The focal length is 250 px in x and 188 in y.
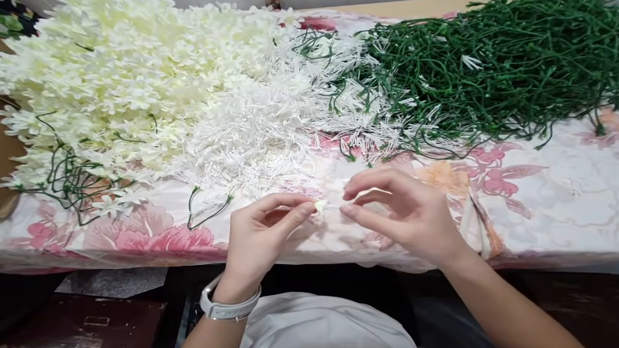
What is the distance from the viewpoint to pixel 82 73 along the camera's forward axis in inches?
11.39

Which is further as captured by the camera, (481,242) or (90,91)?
(90,91)

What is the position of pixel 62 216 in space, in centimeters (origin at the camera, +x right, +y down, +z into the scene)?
(-31.4, 7.1, 28.3)

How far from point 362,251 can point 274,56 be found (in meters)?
0.367

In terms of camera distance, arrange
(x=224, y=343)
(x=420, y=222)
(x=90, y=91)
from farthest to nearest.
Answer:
1. (x=90, y=91)
2. (x=224, y=343)
3. (x=420, y=222)

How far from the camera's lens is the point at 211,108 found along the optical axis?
0.327 meters

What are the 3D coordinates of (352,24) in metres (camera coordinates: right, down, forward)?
(0.070, -0.333, 0.473)

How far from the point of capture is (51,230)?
0.891ft

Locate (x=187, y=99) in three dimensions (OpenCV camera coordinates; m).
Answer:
(-0.167, -0.132, 0.341)

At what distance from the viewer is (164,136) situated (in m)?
0.310

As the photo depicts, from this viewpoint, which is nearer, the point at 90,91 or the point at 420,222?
the point at 420,222

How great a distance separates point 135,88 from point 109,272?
1.196 meters

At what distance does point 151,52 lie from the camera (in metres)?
0.316

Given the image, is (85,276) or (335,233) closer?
(335,233)

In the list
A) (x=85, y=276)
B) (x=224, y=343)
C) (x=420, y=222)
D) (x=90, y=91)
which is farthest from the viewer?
(x=85, y=276)

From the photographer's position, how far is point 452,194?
290mm

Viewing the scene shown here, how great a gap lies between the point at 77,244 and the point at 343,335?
1.182 feet

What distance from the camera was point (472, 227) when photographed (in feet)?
0.882

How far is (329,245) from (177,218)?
7.23 inches

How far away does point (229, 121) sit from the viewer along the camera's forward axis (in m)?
0.311

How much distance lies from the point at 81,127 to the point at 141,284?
3.486ft

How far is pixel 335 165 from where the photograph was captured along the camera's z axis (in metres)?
0.314

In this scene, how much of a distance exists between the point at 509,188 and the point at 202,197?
14.10 inches
